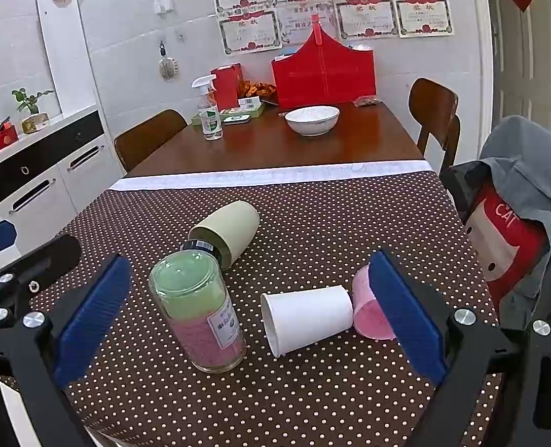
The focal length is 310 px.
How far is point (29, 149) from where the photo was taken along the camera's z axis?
42.13 inches

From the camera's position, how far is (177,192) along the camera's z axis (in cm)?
69.9

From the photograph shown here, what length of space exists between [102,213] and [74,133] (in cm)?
103.5

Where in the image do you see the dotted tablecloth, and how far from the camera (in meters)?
(298,406), 0.270 meters

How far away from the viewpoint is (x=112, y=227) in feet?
1.968

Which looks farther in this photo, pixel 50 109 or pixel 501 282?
pixel 50 109

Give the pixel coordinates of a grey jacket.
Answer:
(537,203)

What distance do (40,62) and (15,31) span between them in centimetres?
27.5

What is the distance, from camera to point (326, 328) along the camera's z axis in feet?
1.006

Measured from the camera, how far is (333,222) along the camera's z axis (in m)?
0.515

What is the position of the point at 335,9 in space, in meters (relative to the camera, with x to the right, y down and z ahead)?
(0.283, -0.908, 1.102)

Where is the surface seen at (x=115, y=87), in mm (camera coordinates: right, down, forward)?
(-886, -729, 1446)

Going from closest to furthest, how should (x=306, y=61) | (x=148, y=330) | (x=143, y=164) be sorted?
(x=148, y=330) → (x=143, y=164) → (x=306, y=61)

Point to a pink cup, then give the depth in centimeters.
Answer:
(369,308), 30.4 centimeters

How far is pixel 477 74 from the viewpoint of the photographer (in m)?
1.144

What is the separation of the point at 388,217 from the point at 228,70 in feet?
3.387

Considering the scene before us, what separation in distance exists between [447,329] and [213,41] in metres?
1.504

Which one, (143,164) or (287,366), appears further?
(143,164)

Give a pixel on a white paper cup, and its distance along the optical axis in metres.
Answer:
(306, 318), 0.300 metres

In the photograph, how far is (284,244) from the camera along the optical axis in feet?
1.608

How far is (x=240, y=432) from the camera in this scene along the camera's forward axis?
251mm
